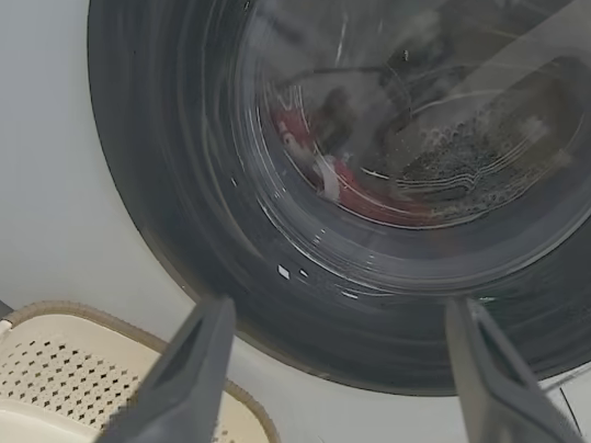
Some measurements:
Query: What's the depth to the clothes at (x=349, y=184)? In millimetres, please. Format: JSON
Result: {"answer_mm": 487}
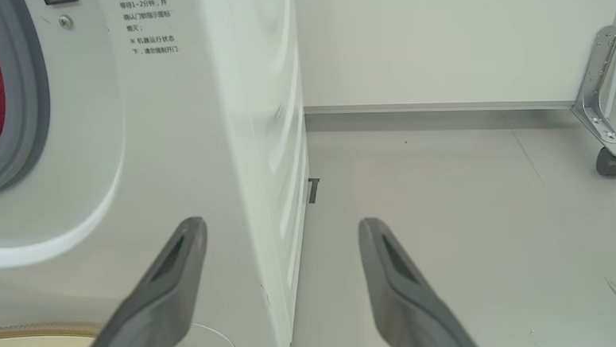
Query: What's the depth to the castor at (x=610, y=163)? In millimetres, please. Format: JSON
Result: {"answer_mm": 769}
